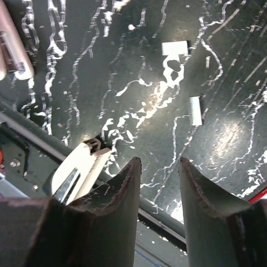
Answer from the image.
Measured sideways from the fingers, the position of the staples @ (195, 110) is 0.036 m right.
Depth-wise, along the approach, the staples @ (195, 110) lies in front of the fingers by 0.092 m.
